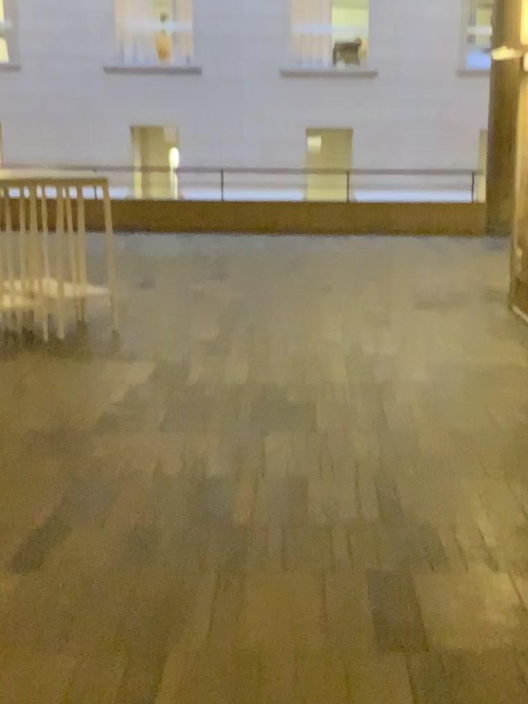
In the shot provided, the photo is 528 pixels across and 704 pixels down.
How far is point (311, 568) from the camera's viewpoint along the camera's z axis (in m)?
4.03

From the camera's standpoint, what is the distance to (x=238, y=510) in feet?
15.1

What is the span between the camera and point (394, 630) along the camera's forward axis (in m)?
3.54

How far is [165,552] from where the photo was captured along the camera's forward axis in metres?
4.19

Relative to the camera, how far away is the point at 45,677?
3.26 m

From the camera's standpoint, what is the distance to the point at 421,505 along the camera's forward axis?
4.67 meters
